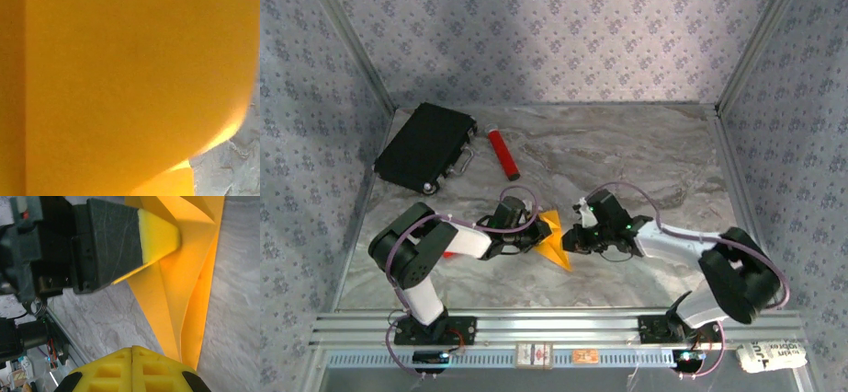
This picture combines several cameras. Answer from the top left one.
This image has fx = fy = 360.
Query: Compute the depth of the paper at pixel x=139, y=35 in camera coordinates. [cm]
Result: 7.7 cm.
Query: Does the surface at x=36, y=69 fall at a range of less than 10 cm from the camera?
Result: Yes.
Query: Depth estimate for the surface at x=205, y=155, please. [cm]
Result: 13.2 cm.
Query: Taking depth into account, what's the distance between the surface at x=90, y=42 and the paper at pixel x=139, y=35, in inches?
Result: 0.5 in.
